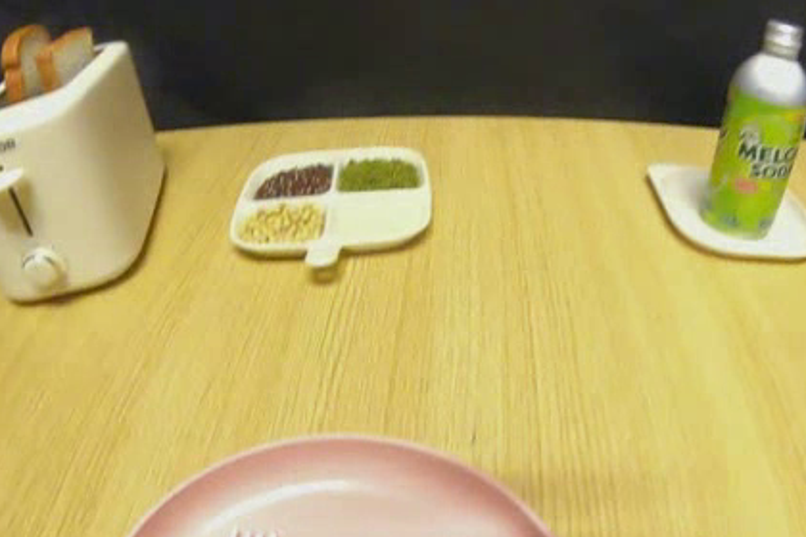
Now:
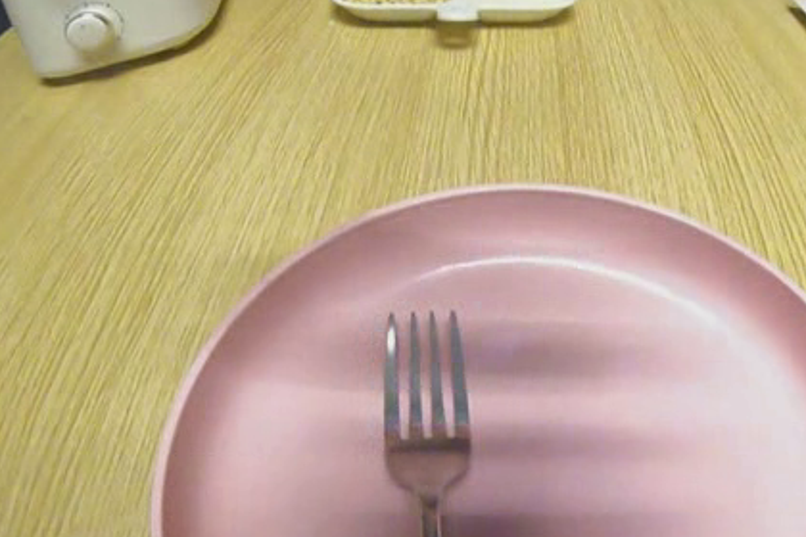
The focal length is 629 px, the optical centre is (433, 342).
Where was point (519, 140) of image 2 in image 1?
[357, 373]
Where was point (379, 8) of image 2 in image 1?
[265, 247]
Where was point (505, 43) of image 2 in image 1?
[366, 272]
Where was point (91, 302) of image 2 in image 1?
[56, 501]
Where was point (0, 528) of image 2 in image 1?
out of view
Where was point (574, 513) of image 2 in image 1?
out of view
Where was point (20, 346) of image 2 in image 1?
[9, 529]
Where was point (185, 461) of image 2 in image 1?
out of view
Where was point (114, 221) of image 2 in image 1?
[69, 439]
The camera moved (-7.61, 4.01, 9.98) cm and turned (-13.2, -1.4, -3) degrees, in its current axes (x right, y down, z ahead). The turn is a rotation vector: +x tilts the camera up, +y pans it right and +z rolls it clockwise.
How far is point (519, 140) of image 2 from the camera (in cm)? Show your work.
Match in image 1: (357, 373)
Lens distortion: too large to triangulate
Estimated depth ≈ 27.8 cm
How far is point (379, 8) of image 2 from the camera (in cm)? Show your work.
Match in image 1: (265, 247)
Lens distortion: too large to triangulate
Estimated depth ≈ 32.8 cm
